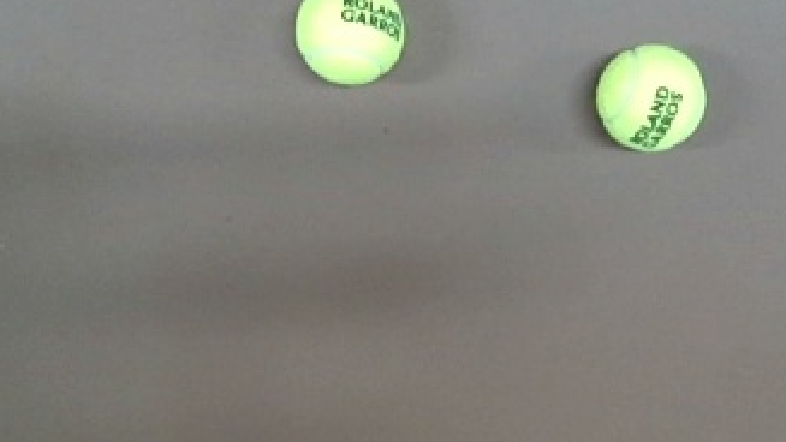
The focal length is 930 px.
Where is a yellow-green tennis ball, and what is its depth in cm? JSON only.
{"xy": [347, 18], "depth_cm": 56.4}
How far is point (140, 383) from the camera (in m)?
0.679
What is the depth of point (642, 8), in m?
0.620
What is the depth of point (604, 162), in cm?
64.1
